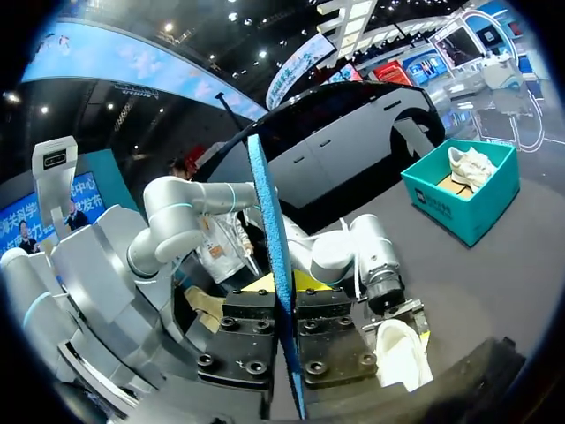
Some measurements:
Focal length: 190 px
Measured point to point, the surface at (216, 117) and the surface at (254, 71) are 173 cm apart.
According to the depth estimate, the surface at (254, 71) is 432 cm from the camera.
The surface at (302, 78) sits 436 cm from the camera.
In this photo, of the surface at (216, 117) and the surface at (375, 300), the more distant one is the surface at (216, 117).
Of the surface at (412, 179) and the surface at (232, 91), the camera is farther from the surface at (232, 91).
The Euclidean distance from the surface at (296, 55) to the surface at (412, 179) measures 552 cm.
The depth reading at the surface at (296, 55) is 413 cm.
